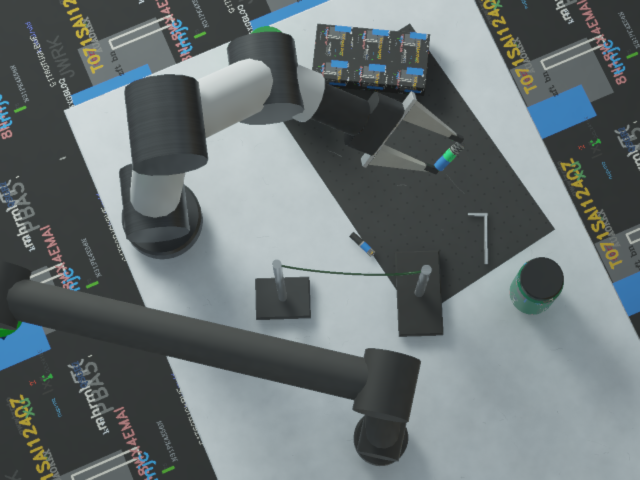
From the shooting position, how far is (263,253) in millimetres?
2218

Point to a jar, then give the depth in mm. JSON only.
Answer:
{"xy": [536, 285], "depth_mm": 2084}

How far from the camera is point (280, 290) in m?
2.10

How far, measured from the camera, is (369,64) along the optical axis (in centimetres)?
223.9

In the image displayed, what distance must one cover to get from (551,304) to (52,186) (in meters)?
1.18

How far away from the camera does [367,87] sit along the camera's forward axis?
7.397ft

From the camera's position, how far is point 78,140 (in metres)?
2.26

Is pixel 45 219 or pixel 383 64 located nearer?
pixel 383 64

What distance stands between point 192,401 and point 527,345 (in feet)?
1.61

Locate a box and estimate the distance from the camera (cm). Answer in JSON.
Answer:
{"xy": [372, 59], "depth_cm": 224.0}

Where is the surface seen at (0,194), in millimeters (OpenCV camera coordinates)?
(-628, -89, 2959)

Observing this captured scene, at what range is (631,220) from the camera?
2.94m

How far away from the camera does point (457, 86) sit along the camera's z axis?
227.1 cm

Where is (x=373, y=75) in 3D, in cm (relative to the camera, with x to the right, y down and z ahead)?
(7.9, -24.4, 223.5)

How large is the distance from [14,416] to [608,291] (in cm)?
123.1

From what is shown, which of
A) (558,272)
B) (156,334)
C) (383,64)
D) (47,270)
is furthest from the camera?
(47,270)

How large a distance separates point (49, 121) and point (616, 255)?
114.6 cm

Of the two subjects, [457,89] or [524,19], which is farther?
[524,19]

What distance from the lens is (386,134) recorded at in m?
2.03
